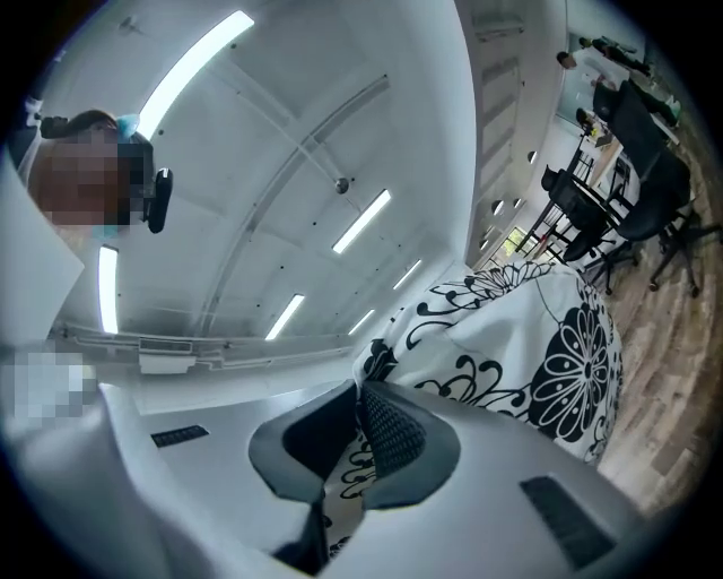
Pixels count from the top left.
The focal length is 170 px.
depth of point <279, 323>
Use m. ~2.79 meters
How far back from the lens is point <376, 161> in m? ~2.55 meters
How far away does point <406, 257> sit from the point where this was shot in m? ~5.81 meters
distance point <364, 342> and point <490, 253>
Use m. ~6.12 meters
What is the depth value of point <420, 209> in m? ~4.40 meters
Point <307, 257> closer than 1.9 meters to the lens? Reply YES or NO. NO
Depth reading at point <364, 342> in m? ~6.27 meters
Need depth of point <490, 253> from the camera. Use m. ~5.77 meters
